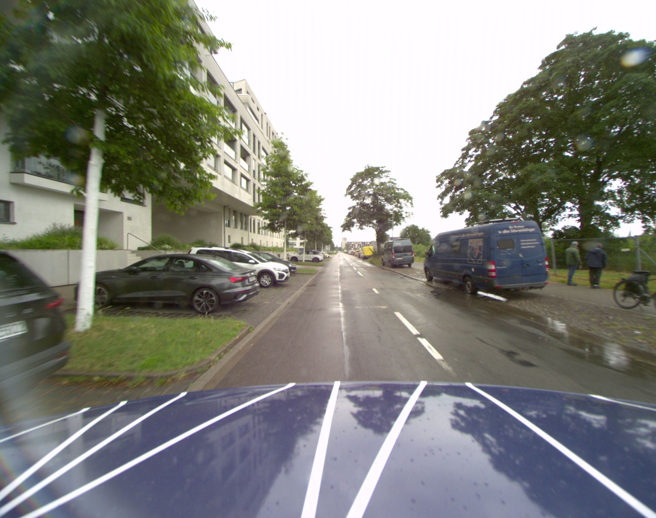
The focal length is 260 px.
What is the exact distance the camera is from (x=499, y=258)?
26.2 ft

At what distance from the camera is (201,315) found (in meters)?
6.39

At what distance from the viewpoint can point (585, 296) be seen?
8874 millimetres

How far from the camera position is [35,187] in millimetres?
10427

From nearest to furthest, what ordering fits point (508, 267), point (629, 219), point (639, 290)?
point (639, 290) < point (508, 267) < point (629, 219)

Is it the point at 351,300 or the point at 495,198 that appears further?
the point at 495,198

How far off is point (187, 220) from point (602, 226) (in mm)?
35455

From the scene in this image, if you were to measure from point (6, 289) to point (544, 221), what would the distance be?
23992 mm

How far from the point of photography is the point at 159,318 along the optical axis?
6.42 meters

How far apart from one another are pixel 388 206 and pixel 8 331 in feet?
114

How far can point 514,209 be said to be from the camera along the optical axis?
21249 mm

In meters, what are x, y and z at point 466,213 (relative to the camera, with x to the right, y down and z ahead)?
(12.50, -4.07, 22.54)

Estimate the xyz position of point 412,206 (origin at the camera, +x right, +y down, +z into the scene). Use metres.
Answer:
(11.25, -6.93, 33.34)

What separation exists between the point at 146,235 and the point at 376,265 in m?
22.5

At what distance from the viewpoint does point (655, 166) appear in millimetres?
13220

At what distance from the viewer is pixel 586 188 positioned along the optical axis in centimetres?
1558

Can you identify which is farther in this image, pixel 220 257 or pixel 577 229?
pixel 577 229

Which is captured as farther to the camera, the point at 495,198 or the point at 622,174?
the point at 495,198

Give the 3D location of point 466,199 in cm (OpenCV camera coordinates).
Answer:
(1071, -462, 1927)

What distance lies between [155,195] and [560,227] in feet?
74.7

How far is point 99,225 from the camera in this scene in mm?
15208

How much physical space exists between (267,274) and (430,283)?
28.5 feet

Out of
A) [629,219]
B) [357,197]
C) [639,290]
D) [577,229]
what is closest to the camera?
[639,290]
